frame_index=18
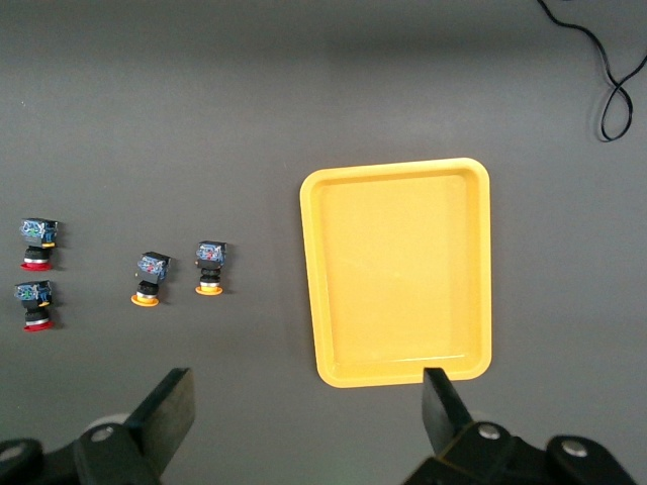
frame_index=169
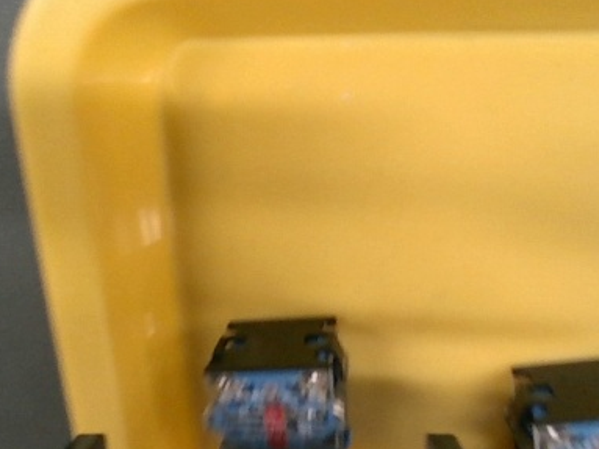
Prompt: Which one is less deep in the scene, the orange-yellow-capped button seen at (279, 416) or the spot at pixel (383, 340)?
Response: The orange-yellow-capped button seen at (279, 416).

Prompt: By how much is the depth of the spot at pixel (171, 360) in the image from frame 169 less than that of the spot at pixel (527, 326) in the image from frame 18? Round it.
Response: 17 inches.

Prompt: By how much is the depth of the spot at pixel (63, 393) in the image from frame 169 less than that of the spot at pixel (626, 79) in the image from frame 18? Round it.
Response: 13 inches.

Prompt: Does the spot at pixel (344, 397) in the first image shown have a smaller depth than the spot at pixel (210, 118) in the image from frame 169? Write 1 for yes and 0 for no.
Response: 0

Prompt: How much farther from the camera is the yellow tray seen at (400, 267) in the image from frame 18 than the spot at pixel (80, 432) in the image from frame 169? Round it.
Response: 17 inches.

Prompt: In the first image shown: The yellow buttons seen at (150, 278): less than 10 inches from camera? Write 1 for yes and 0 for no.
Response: 0

